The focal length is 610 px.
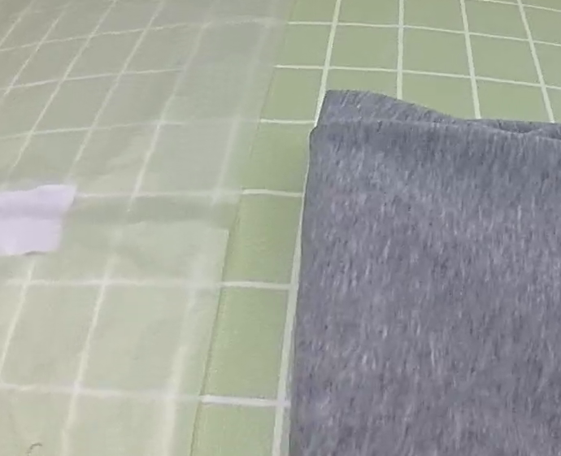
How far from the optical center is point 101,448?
195mm

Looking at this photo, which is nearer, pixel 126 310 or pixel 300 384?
pixel 300 384

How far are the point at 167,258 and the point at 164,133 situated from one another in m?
0.08

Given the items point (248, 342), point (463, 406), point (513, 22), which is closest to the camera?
point (463, 406)

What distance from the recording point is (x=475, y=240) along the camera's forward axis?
7.65 inches

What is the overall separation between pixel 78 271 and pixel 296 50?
170 mm

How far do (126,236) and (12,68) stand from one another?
0.619 ft

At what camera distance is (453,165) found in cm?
21.2

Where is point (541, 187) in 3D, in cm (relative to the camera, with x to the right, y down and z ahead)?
(9.1, -1.7, 20.3)

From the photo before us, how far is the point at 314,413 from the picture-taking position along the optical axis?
169 mm

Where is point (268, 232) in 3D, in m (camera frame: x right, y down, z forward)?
(-0.005, 0.002, 0.248)

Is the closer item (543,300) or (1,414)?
(543,300)

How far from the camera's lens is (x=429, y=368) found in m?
0.17

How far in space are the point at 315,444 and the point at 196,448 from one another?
0.05 meters

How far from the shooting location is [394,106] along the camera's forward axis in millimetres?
238

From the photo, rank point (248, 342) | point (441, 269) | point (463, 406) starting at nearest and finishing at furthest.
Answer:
point (463, 406) → point (441, 269) → point (248, 342)

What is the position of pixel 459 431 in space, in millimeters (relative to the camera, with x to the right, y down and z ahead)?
(50, 57, 158)

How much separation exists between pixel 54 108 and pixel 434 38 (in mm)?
215

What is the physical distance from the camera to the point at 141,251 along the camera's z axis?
0.815ft

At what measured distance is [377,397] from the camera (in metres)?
0.16

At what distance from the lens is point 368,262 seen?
191mm

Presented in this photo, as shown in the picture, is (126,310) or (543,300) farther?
(126,310)

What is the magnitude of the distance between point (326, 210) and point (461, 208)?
0.152 ft
